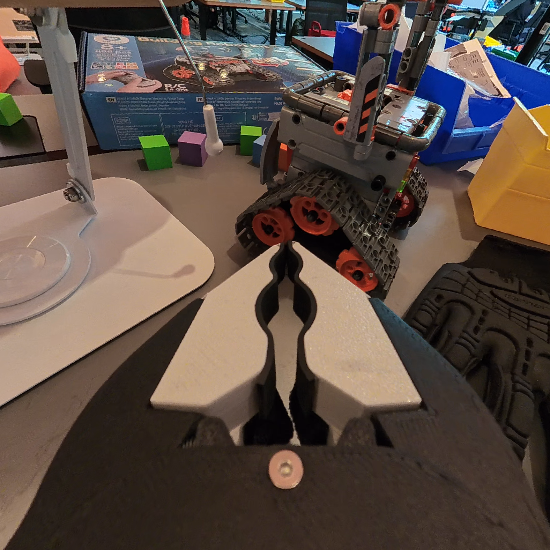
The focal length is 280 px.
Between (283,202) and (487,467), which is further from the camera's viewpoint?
(283,202)

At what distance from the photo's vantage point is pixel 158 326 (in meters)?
0.191

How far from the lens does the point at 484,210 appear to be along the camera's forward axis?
29.3cm

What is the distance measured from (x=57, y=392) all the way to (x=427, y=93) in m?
0.466

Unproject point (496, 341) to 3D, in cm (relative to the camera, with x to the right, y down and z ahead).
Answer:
(14.6, 4.4, 17.8)

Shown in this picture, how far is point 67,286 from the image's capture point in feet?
0.646

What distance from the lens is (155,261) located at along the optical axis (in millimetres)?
223

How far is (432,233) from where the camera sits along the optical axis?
287 millimetres

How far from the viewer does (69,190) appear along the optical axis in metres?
0.229

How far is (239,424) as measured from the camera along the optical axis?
7.4 centimetres

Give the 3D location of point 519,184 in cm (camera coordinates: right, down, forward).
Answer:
(23.3, -8.6, 25.6)

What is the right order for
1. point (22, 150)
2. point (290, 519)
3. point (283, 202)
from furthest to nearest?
point (22, 150)
point (283, 202)
point (290, 519)

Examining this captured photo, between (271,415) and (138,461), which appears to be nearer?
(138,461)

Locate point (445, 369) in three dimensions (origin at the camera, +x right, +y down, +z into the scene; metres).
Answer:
(0.043, 0.024, 0.069)

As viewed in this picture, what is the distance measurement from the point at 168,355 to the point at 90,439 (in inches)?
0.91

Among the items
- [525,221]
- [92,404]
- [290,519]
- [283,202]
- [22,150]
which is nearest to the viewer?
[290,519]

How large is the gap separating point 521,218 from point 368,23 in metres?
0.274

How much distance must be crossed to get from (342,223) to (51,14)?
169 millimetres

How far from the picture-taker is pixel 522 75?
40.6 centimetres

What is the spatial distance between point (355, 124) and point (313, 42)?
2638 millimetres

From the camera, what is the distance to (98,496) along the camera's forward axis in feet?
0.156

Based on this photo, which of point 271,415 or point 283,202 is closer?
point 271,415

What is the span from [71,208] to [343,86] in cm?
24.2
